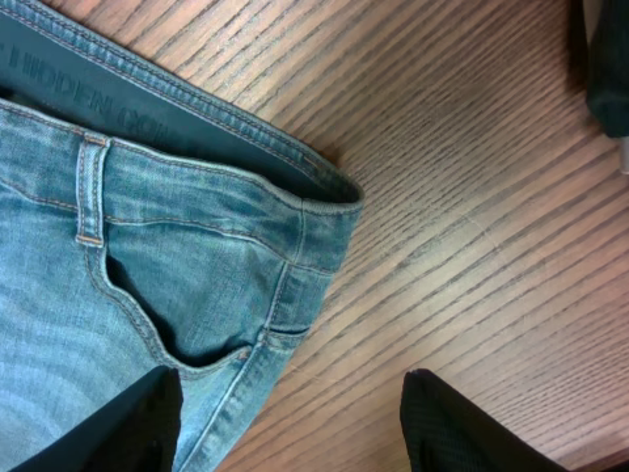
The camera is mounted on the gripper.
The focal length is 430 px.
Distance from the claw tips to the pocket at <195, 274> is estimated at 11.6 cm.
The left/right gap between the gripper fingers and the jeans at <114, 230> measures 8.0 cm to the left.
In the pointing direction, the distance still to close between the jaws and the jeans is 10.4 cm.
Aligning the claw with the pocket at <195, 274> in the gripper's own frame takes 4.5 cm to the left and 3.0 cm down.
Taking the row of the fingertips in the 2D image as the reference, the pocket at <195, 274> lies above it.
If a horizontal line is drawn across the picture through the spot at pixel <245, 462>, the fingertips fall above it.
